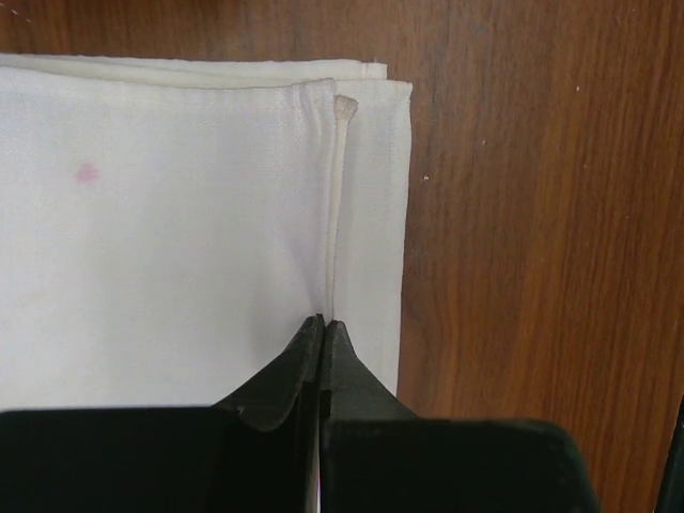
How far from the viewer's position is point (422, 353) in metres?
0.211

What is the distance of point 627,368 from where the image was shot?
0.224m

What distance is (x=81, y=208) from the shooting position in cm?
17.7

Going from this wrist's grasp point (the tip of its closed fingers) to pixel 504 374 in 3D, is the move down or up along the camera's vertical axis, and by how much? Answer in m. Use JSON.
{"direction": "down", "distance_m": 0.036}

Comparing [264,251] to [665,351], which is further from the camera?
[665,351]

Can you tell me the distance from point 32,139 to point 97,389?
11.6cm

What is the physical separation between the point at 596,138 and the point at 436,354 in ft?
0.419

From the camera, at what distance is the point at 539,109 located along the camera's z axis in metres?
0.187

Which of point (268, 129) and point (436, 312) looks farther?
point (436, 312)

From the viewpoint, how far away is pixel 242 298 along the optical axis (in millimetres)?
193

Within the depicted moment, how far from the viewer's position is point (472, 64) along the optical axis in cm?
17.9

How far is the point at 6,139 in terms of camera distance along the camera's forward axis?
16.8cm

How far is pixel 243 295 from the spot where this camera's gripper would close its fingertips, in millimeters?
61

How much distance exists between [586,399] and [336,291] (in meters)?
0.153

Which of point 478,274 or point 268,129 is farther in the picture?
point 478,274

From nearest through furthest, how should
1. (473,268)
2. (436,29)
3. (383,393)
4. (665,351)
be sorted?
(383,393)
(436,29)
(473,268)
(665,351)

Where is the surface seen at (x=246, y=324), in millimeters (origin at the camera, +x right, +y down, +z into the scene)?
(-48, 30, 196)

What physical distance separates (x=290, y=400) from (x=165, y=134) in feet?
0.458

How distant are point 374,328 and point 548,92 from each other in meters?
0.134

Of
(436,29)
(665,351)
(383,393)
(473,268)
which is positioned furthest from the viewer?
(665,351)

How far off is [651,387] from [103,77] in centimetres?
31.0

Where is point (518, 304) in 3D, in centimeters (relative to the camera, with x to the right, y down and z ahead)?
(8.6, 2.2, 20.9)

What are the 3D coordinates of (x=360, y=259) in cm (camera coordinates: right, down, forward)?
(0.5, 0.0, 19.2)

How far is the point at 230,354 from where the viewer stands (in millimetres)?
199

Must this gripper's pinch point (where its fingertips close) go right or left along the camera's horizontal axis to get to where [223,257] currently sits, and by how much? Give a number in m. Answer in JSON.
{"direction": "left", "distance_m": 0.048}

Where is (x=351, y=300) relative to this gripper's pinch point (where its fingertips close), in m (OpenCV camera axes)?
(0.009, -0.005, 0.048)

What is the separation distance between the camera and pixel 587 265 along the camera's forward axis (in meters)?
0.207
